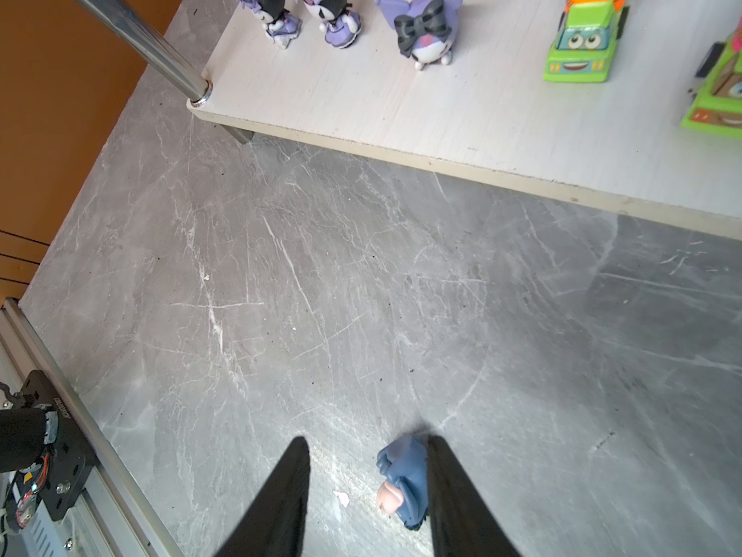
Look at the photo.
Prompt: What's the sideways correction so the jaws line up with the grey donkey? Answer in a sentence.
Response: The left/right gap between the gripper fingers and the grey donkey measures 2.2 centimetres to the right.

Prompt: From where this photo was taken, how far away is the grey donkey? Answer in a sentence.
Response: The camera sees the grey donkey at a depth of 19.1 centimetres.

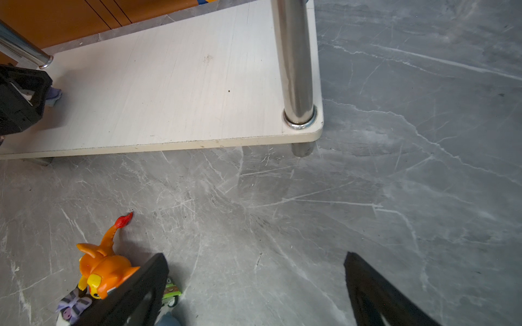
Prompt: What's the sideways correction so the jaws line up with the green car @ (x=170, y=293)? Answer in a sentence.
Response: The left/right gap between the gripper fingers and the green car @ (x=170, y=293) measures 8.8 centimetres to the left.

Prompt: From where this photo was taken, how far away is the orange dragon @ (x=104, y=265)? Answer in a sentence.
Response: The camera sees the orange dragon @ (x=104, y=265) at a depth of 19.6 centimetres.

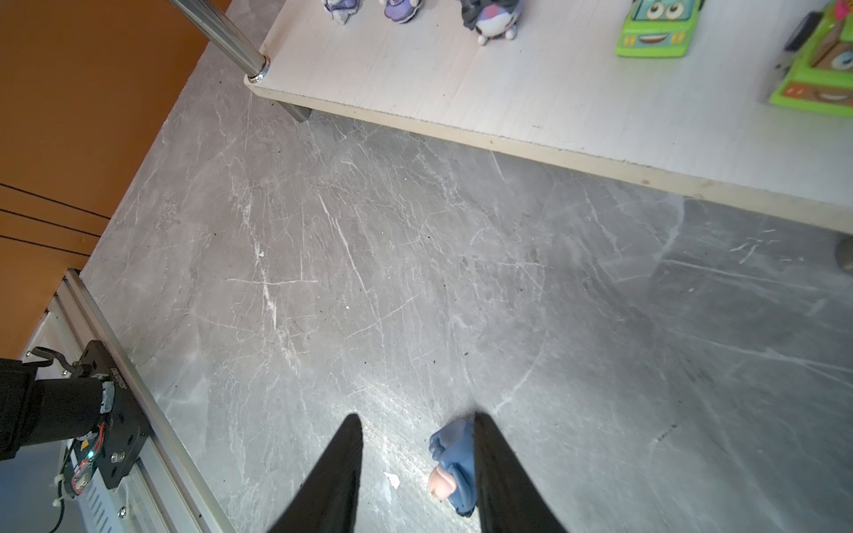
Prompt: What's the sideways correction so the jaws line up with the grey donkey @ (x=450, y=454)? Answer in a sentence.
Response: The left/right gap between the gripper fingers and the grey donkey @ (x=450, y=454) measures 1.8 centimetres to the right.

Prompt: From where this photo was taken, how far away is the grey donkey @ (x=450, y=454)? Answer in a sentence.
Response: The camera sees the grey donkey @ (x=450, y=454) at a depth of 17.7 centimetres.

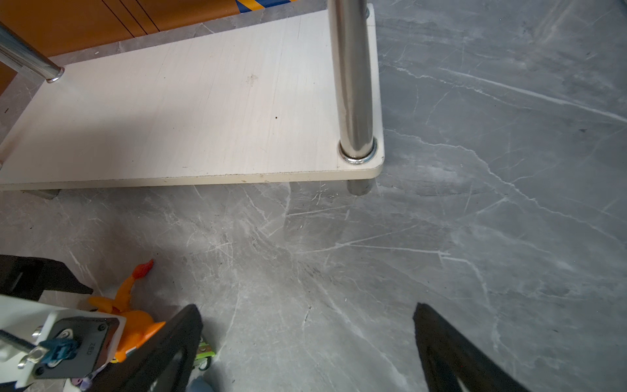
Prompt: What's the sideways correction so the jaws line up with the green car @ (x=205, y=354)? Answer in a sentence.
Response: The left/right gap between the gripper fingers and the green car @ (x=205, y=354) measures 9.0 centimetres to the left.

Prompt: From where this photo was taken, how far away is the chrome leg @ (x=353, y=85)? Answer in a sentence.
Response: The camera sees the chrome leg @ (x=353, y=85) at a depth of 11.4 centimetres.

